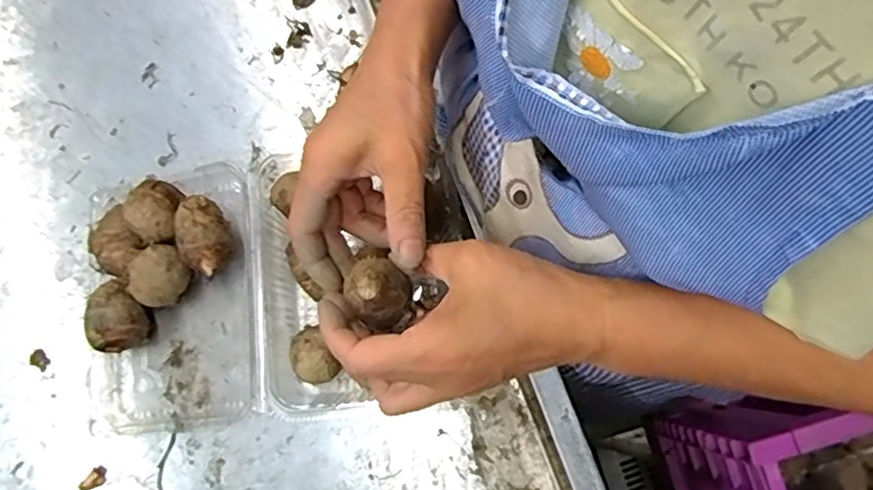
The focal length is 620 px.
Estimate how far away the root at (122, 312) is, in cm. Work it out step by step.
Edge pixels: (117, 278), (117, 352)
Physical span ≈ 5.0 cm
Span in the image = 352 - 278 = 74 px
Distance = focal length · physical span / span in the image = 620 · 5.0 / 74 = 41.9 cm
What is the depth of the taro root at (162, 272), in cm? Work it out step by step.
Edge pixels: (128, 275), (191, 275)
Physical span ≈ 4.3 cm
Span in the image = 191 - 128 = 63 px
Distance = focal length · physical span / span in the image = 620 · 4.3 / 63 = 42.3 cm
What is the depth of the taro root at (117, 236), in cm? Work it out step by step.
Edge pixels: (96, 224), (127, 277)
Physical span ≈ 4.2 cm
Span in the image = √((127 - 96)² + (277 - 224)²) = 61 px
Distance = focal length · physical span / span in the image = 620 · 4.2 / 61 = 42.7 cm
